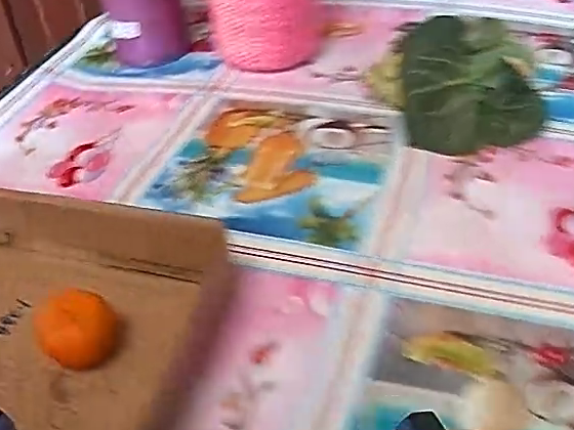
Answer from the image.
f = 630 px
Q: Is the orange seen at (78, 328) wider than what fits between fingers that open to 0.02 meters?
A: yes
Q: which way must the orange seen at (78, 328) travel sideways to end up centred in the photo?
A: right
